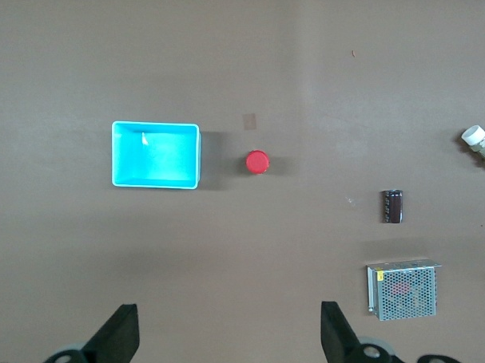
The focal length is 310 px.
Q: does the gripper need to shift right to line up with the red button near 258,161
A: yes
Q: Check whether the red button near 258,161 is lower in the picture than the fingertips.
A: no
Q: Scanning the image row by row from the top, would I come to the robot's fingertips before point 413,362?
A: yes
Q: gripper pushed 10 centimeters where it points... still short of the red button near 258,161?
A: yes
